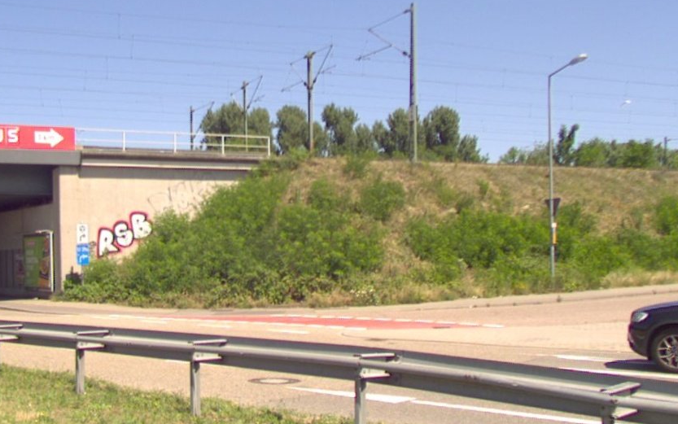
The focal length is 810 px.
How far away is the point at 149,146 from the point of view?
38.0 metres

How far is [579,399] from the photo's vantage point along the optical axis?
6.28 meters

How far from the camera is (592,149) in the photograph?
6806 centimetres

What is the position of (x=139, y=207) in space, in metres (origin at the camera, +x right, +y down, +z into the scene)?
(-9.44, -0.27, 37.73)

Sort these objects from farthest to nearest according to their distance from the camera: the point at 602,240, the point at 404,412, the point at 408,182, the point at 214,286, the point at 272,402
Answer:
the point at 408,182 > the point at 602,240 > the point at 214,286 > the point at 272,402 > the point at 404,412

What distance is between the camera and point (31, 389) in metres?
9.32

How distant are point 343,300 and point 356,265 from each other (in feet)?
7.26

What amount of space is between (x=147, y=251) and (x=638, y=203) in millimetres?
29820

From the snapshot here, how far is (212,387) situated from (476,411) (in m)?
3.74

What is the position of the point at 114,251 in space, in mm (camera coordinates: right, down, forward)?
(-10474, 1784, 36902)

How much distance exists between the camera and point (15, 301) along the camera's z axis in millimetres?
39323

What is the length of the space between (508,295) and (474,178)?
15.0 meters

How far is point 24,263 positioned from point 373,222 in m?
17.4

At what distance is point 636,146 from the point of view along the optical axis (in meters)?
70.3

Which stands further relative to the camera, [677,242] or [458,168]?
[458,168]

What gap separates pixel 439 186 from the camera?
136ft

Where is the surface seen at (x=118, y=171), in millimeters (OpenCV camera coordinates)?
(-10313, -1908, 37261)

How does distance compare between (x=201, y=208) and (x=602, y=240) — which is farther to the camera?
(x=602, y=240)

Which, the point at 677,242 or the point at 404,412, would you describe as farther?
the point at 677,242

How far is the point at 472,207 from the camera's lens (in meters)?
42.1

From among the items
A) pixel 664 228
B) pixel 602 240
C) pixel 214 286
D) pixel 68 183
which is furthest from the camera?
pixel 664 228

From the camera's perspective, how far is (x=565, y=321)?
81.2ft

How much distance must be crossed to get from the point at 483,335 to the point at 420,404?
10.9 meters
